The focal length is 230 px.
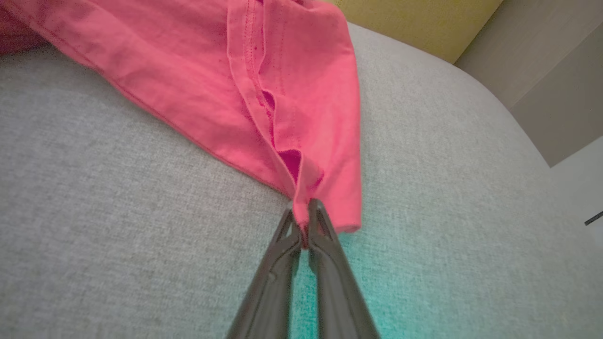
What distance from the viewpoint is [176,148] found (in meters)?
0.112

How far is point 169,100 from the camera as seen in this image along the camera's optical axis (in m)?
0.113

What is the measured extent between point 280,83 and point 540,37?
1.551 ft

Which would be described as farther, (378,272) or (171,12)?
(171,12)

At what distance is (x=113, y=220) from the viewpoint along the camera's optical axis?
9.1 centimetres

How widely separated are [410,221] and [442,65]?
28.9 centimetres

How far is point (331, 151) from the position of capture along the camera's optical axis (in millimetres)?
121

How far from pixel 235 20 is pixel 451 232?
180 mm

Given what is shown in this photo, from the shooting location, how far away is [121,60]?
0.110 m

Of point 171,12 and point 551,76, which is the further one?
point 551,76

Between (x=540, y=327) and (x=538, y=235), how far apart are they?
70mm

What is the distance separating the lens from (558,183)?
222mm

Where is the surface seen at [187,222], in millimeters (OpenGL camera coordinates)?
(-49, -14, -98)

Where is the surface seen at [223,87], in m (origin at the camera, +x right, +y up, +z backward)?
(-0.044, 0.057, -0.130)

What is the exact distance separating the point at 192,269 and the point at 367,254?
7.9 cm

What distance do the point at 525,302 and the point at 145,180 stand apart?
211mm

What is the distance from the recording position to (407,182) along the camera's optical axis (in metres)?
0.147

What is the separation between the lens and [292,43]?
148 millimetres

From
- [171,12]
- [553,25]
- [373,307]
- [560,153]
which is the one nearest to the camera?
[373,307]

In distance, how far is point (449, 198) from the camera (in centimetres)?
15.1

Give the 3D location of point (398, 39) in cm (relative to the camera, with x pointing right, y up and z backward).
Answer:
(18.5, 28.8, -44.2)

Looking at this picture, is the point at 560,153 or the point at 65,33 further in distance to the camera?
the point at 560,153

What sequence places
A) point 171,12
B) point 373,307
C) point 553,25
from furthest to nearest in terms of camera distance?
point 553,25 → point 171,12 → point 373,307
